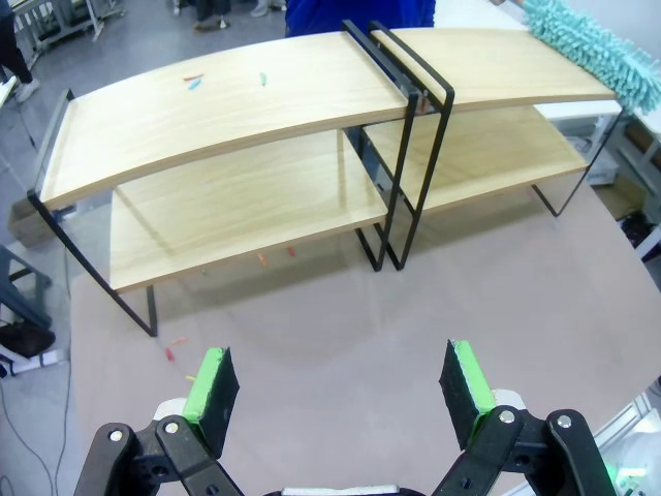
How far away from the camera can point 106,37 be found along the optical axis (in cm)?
266.2

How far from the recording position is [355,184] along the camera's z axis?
54.7cm

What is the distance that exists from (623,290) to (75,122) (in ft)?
3.289

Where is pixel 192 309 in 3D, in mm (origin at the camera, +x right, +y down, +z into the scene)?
(-236, 96, 608)

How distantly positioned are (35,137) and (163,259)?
2432mm

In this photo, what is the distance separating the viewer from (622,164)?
185.1 centimetres

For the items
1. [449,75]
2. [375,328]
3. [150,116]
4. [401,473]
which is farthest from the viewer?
[375,328]

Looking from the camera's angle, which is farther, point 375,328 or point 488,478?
point 375,328

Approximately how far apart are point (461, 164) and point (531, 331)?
31.5 centimetres

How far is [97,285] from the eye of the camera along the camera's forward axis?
2.056 feet

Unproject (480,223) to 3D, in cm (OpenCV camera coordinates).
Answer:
(30.0, -5.9, 70.5)

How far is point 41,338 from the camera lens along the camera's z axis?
1.209 m

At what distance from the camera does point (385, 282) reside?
2.092 feet

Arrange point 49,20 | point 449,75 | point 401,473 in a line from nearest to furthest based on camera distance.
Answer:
point 449,75 < point 401,473 < point 49,20

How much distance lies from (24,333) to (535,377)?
1732 mm

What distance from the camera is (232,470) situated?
18.61 inches

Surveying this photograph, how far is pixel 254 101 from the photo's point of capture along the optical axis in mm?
366

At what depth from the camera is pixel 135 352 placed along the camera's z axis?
0.562m

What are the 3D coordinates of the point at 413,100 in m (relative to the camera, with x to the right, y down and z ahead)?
(0.085, -0.155, 0.354)

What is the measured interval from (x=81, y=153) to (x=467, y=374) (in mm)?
411

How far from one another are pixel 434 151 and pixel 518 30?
1.173 feet

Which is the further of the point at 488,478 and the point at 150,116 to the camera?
the point at 150,116

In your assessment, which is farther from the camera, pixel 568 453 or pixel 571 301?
pixel 571 301
